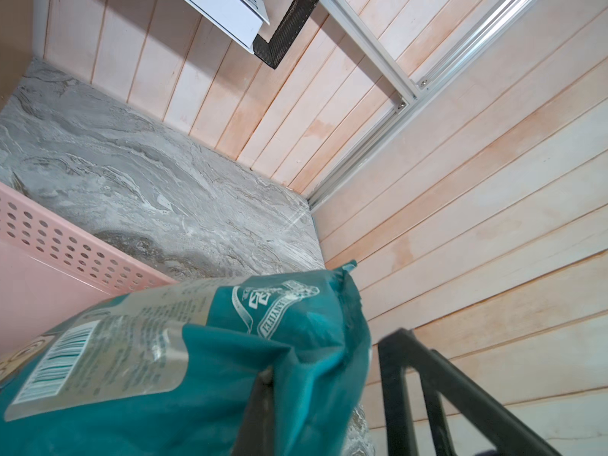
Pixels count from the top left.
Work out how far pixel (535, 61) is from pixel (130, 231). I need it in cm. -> Close to 76.2 centimeters.
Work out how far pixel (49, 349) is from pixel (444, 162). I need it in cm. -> Close to 67.4 centimeters.
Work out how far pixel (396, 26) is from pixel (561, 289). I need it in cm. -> Close to 52.7 centimeters.
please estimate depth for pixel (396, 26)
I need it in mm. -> The depth is 562 millimeters.
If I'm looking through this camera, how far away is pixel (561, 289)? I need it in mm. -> About 420 millimeters from the camera.
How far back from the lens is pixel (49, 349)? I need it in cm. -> About 11.0 centimeters.
